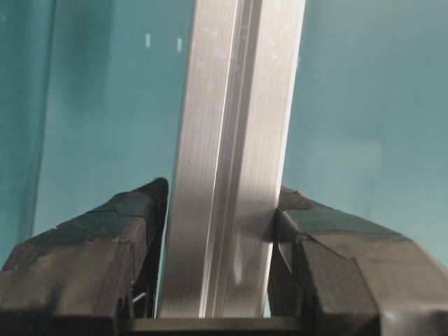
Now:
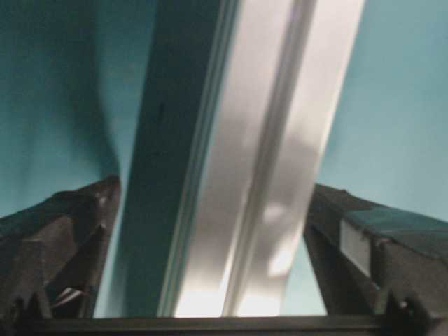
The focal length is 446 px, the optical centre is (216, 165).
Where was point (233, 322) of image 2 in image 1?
on the gripper
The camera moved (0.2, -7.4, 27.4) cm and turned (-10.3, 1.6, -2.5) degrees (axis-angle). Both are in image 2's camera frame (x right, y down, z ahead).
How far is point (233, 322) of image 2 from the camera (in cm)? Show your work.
In image 1: it moves with the camera, so can't triangulate
Depth ~ 7.8 cm
